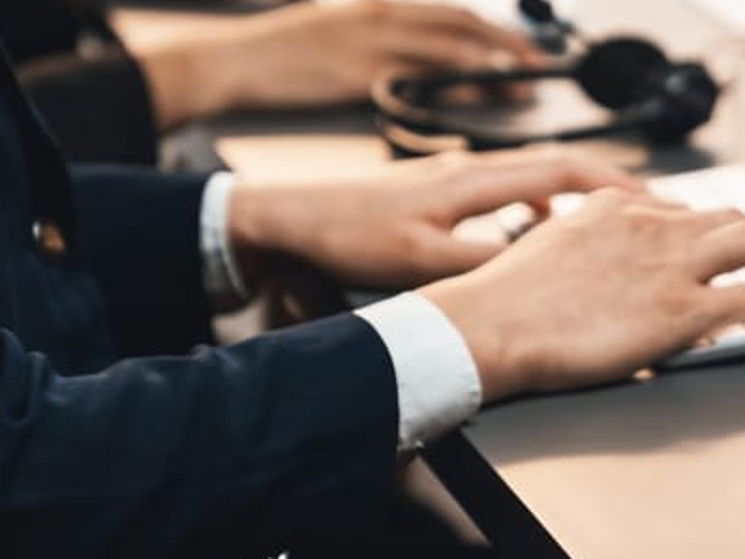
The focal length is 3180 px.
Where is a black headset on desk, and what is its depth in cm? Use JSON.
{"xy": [597, 74], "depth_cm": 185.2}
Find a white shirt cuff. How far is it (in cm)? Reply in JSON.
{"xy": [425, 366], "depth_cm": 141.7}
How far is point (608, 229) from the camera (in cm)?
150.5
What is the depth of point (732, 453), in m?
1.38
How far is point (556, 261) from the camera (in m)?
1.48
